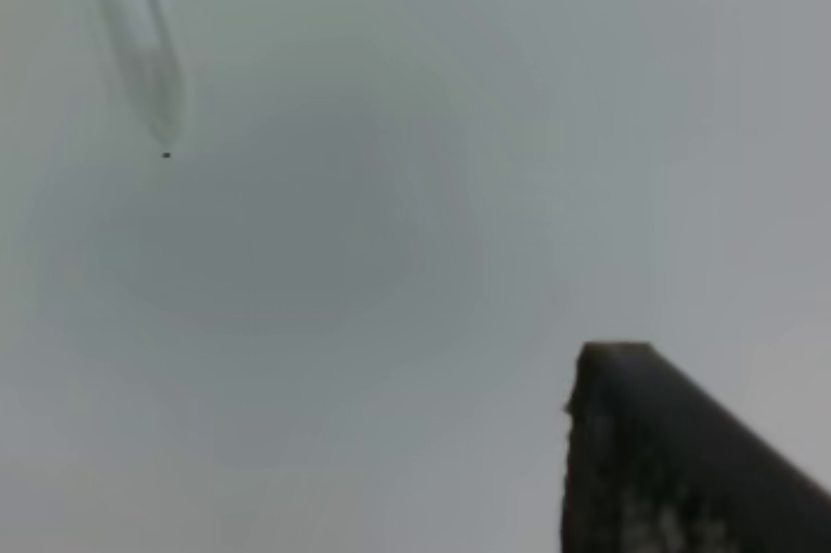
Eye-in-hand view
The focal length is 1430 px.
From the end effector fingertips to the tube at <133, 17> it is 0.394 meters.
